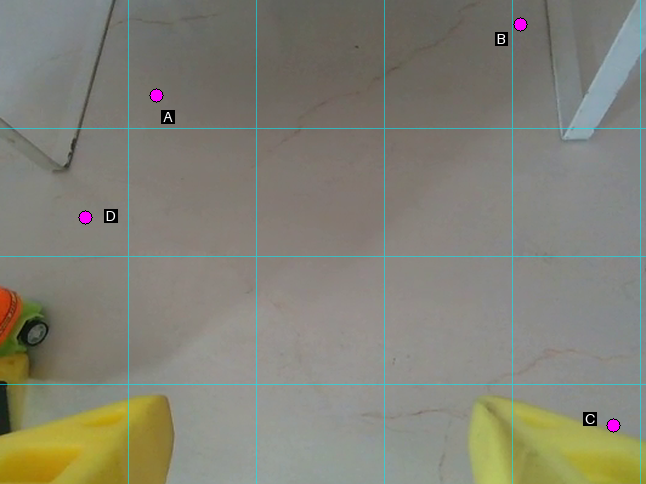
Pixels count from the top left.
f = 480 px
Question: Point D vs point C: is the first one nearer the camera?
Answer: No.

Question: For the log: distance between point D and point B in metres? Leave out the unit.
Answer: 0.261

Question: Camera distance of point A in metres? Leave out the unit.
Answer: 0.286

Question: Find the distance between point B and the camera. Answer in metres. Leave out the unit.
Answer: 0.260

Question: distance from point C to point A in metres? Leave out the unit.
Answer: 0.286

